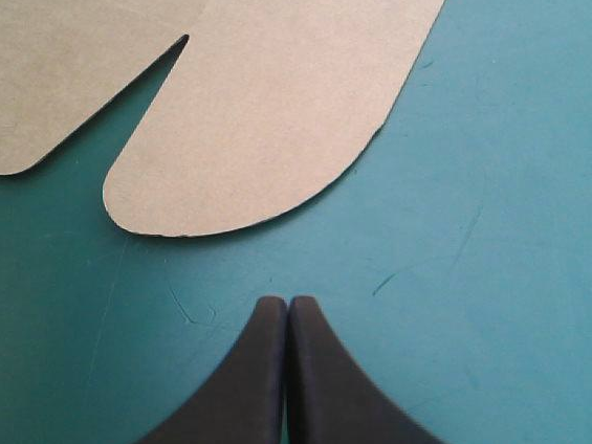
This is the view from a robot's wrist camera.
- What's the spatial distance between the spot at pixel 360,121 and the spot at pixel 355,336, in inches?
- ~3 inches
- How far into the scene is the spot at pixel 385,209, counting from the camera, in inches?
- ~8 inches
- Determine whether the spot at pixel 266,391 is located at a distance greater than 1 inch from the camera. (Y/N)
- Y
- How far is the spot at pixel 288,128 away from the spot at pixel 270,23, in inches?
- ~2 inches
